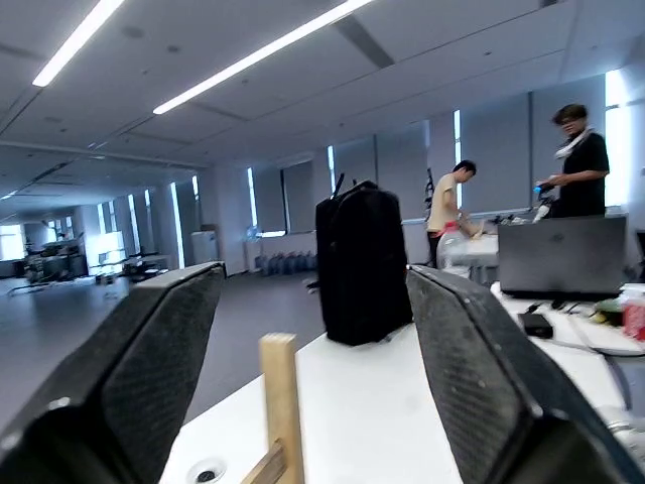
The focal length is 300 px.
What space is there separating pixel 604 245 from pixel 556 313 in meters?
0.269

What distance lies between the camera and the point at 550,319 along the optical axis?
0.888 meters

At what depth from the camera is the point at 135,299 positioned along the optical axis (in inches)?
2.66

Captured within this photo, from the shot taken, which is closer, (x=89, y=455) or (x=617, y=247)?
(x=89, y=455)

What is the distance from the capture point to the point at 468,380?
6.3 cm

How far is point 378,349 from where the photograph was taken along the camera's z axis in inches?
32.70

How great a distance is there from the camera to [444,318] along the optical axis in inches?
2.84

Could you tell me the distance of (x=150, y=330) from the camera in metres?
0.062

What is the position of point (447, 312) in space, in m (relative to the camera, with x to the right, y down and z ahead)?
(0.029, 0.013, 0.071)

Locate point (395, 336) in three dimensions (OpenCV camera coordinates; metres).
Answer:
(0.217, 0.234, 0.910)

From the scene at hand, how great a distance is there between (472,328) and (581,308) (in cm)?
118.1

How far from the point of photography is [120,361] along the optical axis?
0.055m

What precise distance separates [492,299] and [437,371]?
0.074 ft

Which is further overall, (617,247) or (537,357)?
(617,247)

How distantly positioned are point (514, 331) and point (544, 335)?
0.909 m

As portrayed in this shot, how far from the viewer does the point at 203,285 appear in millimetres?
84

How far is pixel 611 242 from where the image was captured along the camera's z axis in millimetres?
942

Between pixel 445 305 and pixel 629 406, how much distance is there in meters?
0.696

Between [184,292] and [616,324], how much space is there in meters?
1.101

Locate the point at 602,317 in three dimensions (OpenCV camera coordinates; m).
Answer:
(0.758, 0.160, 0.825)
